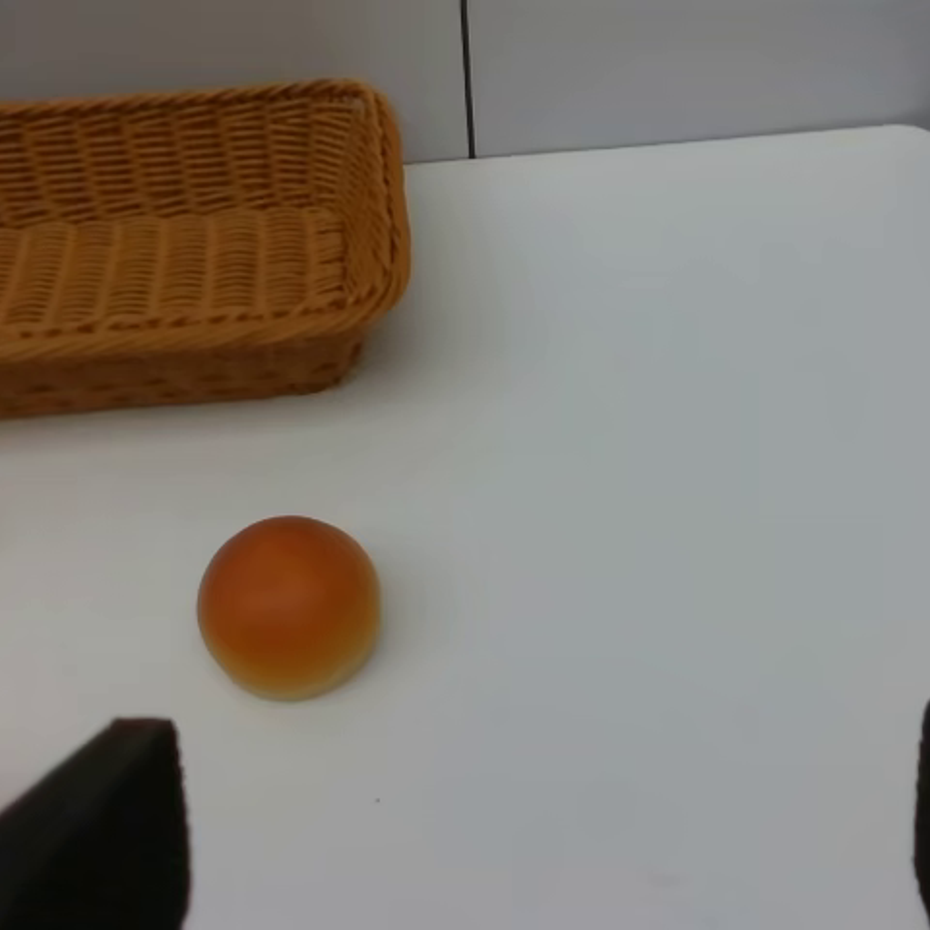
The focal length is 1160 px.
**How much jaw opening does the peach-like fruit require, in cm?**
~6.6 cm.

